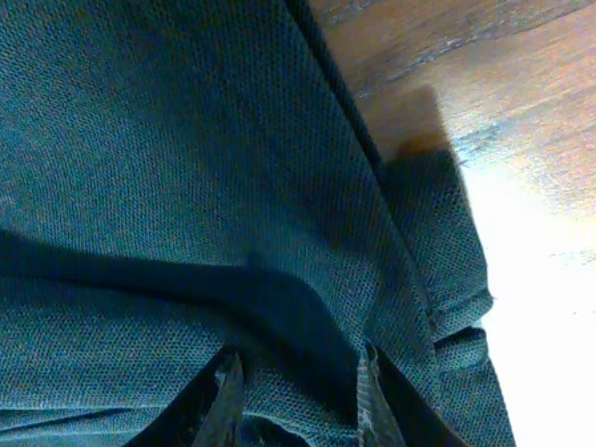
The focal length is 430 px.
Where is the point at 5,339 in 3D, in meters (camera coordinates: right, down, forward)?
(-0.076, 0.030, 0.112)

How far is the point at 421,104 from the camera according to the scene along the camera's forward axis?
85 mm

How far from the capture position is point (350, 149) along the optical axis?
0.088 meters

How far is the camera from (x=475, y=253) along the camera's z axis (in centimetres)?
9.9

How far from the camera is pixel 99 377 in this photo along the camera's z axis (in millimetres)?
112

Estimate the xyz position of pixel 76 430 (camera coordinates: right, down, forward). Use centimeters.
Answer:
(-6.9, 6.5, 13.4)

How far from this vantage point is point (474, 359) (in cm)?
10.9

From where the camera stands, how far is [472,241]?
0.321 feet

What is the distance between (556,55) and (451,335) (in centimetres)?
6.7

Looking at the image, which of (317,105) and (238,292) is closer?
(317,105)

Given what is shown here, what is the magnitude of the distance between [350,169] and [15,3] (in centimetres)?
7.1

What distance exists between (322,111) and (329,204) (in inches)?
0.77

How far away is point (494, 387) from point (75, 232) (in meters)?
0.115

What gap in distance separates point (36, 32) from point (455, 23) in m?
0.079

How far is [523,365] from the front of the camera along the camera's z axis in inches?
4.65

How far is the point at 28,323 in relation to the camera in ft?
0.362

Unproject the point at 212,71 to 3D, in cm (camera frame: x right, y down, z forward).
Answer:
(-1.7, -3.0, 8.4)

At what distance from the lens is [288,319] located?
0.108m

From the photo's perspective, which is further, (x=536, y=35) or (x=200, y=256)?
(x=200, y=256)

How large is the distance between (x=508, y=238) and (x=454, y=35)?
4.7 cm
